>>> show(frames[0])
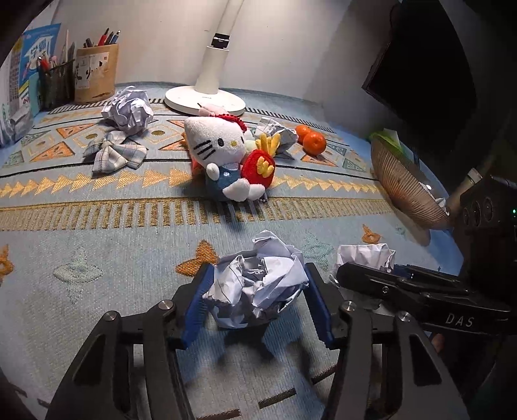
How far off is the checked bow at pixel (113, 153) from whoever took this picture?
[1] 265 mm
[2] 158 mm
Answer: [2] 158 mm
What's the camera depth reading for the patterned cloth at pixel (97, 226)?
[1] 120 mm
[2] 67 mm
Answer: [1] 120 mm
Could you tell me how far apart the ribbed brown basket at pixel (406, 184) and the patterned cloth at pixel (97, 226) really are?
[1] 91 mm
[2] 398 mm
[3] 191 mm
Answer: [2] 398 mm
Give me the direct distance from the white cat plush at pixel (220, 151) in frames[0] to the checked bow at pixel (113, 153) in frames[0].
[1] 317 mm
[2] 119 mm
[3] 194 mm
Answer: [2] 119 mm
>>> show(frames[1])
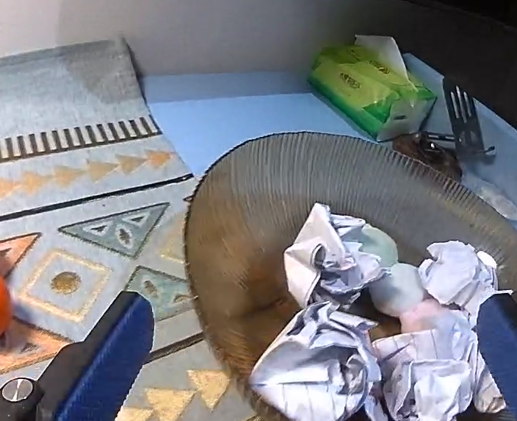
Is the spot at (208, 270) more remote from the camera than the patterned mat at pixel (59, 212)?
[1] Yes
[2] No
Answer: [2] No
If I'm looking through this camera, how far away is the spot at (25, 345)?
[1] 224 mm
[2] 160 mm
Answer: [1] 224 mm
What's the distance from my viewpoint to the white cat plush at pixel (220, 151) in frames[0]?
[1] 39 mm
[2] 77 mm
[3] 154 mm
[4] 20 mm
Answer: [3] 154 mm
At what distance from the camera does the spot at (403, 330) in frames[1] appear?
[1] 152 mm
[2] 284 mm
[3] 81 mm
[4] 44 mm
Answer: [2] 284 mm
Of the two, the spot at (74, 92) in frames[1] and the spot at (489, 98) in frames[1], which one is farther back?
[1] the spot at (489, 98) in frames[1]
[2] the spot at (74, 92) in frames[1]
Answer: [1] the spot at (489, 98) in frames[1]
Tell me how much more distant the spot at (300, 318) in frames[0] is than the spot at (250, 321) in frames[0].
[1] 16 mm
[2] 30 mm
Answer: [2] 30 mm
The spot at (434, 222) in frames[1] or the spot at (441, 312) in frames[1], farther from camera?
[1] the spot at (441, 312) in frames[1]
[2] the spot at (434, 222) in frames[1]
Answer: [2] the spot at (434, 222) in frames[1]
